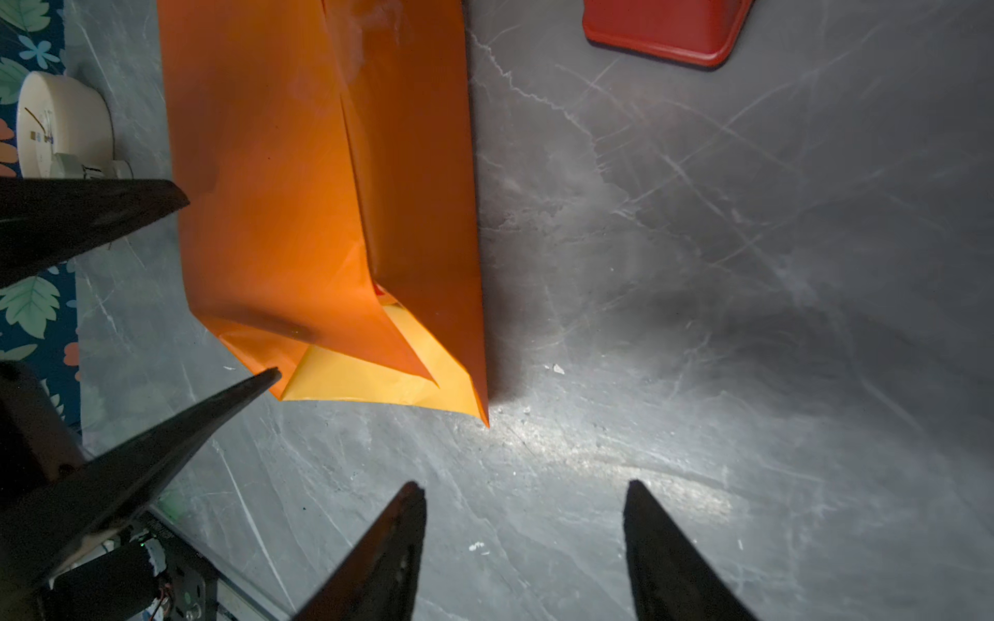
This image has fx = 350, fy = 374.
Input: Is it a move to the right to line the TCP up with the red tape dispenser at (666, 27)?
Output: Yes.
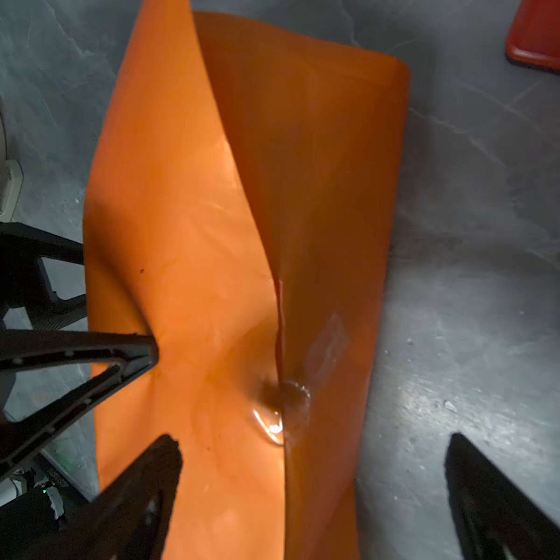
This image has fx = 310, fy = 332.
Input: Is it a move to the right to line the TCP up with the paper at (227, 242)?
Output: No.
